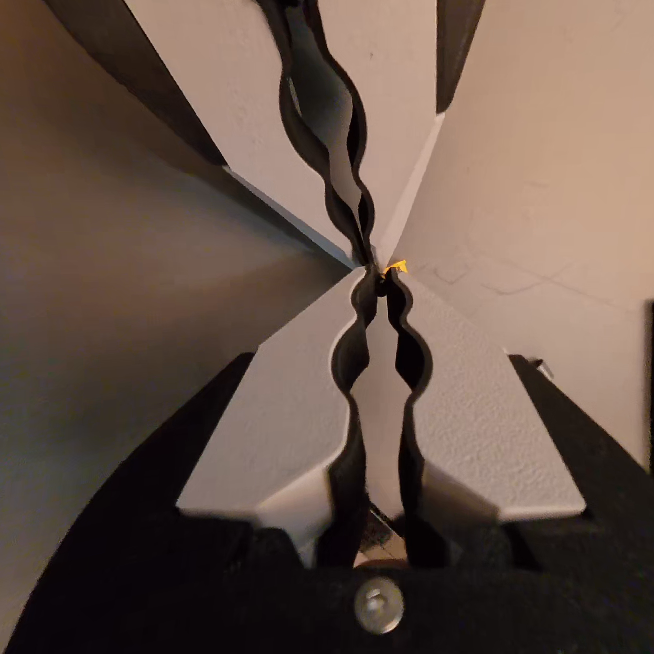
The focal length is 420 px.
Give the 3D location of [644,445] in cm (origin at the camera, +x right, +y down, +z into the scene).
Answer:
(13.6, 5.1, 16.6)

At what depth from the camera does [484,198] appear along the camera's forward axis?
0.157m

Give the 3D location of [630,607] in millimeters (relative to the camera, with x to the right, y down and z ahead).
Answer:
(38, 35, 49)

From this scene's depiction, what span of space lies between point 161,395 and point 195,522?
4.91 inches

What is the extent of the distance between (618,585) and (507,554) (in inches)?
0.56

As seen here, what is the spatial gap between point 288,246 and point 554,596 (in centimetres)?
14.1

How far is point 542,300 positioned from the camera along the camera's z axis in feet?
0.528

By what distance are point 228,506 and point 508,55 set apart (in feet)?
0.570

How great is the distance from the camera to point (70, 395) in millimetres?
185

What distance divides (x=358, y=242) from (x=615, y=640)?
0.378ft

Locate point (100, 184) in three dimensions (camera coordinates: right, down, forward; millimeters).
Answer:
(-83, -54, 170)

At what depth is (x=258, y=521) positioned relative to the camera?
6.6 centimetres

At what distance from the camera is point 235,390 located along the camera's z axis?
8.8cm

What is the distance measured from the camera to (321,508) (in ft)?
0.235

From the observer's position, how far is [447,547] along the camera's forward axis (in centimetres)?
17.2

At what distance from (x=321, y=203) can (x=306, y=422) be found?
0.068m

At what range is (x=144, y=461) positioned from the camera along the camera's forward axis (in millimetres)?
76

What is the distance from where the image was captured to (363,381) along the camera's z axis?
174 mm
